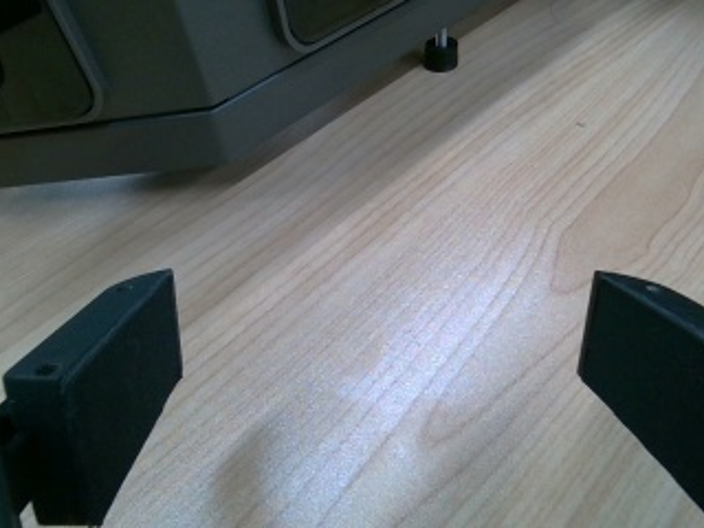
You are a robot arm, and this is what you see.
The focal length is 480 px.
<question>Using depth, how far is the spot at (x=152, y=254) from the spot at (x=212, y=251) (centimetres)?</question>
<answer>The segment joining the spot at (x=152, y=254) and the spot at (x=212, y=251) has a length of 2.0 cm.</answer>
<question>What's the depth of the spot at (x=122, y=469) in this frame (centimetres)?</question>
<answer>Seen from the camera, the spot at (x=122, y=469) lies at a depth of 7.1 cm.</answer>
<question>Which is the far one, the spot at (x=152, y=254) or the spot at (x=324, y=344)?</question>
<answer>Comparing the spot at (x=324, y=344) and the spot at (x=152, y=254), the more distant object is the spot at (x=152, y=254).</answer>
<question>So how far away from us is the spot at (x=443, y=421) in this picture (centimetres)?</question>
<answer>The spot at (x=443, y=421) sits 11.1 cm from the camera.</answer>
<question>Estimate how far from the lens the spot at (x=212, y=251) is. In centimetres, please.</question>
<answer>The camera sees the spot at (x=212, y=251) at a depth of 15.0 cm.</answer>
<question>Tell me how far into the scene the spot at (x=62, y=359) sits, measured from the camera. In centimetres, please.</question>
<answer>The distance from the camera to the spot at (x=62, y=359) is 6.2 cm.</answer>
